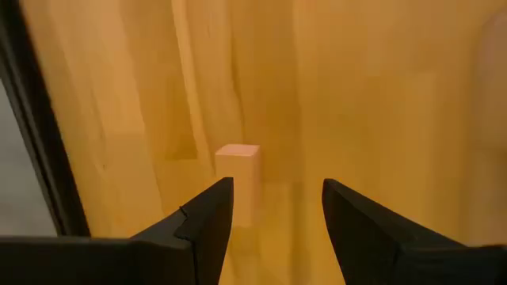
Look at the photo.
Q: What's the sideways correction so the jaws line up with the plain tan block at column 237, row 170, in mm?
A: Compared with the fingertips, the plain tan block at column 237, row 170 sits off to the side by 24 millimeters to the left.
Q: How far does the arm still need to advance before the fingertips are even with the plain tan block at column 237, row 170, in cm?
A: Ignoring sideways offset, the plain tan block at column 237, row 170 is ahead of the fingertips along the tool axis by 7.5 centimeters.
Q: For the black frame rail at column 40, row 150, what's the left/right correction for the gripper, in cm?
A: Seen from the wrist camera, the black frame rail at column 40, row 150 is offset from the fingertips by 22.5 centimeters to the left.
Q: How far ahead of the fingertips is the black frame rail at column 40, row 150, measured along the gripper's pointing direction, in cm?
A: The approach-axis offset between the TCP and the black frame rail at column 40, row 150 is 13.7 centimeters.
